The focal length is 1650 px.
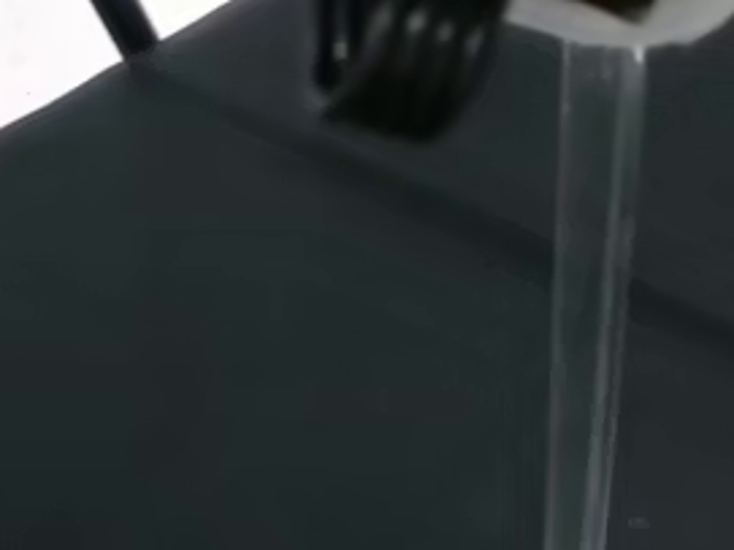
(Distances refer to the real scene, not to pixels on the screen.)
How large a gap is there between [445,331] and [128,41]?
22.9 centimetres

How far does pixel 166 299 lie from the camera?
59.4cm

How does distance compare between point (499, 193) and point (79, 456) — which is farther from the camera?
point (499, 193)

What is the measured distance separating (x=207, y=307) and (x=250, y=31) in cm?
18.8

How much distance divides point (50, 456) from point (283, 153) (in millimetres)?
182

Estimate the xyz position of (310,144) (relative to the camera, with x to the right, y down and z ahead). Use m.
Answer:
(-0.023, -0.052, 0.670)

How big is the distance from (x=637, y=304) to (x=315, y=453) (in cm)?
14.0

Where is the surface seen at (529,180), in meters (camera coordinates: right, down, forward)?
(0.065, -0.038, 0.657)

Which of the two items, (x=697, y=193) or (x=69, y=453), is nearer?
(x=69, y=453)

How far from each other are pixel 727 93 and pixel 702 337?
0.166 meters

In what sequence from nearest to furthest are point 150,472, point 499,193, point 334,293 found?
1. point 150,472
2. point 334,293
3. point 499,193

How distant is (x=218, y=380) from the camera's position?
0.561m

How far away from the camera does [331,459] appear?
1.752ft

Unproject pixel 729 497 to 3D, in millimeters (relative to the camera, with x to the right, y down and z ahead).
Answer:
(117, 72, 525)

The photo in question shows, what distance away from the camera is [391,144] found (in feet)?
2.202

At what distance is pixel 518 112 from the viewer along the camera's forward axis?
0.694m

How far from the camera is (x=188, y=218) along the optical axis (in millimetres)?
630

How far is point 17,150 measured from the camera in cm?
66.0

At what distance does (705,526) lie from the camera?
51.4 centimetres

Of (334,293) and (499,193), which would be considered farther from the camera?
(499,193)

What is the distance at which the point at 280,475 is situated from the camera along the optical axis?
1.733ft

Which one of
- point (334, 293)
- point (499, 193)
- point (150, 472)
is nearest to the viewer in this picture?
point (150, 472)

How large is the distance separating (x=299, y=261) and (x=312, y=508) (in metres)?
0.123
